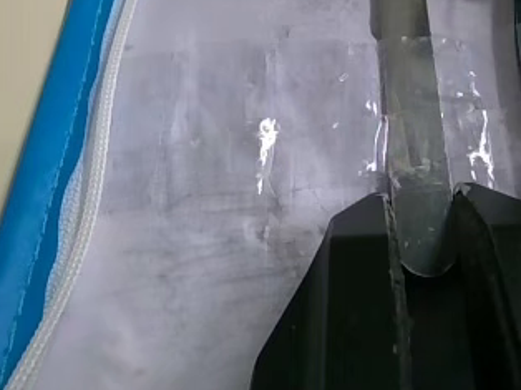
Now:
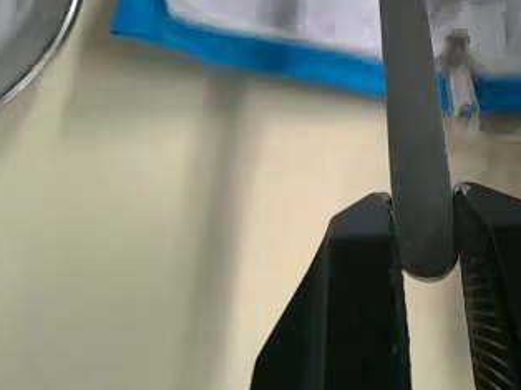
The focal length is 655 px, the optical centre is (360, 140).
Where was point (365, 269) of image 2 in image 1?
on the gripper
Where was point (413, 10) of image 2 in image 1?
moved
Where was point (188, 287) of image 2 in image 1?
out of view
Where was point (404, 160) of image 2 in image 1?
on the gripper
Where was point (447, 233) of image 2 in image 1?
on the gripper
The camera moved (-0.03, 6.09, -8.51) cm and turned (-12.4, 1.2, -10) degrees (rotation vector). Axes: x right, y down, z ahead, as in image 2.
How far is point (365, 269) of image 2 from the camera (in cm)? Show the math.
Same point in image 1: it moves with the camera, so can't triangulate
Depth ~ 7.4 cm
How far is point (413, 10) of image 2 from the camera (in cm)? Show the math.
Same point in image 1: it moved, so can't triangulate
Depth ~ 12.0 cm
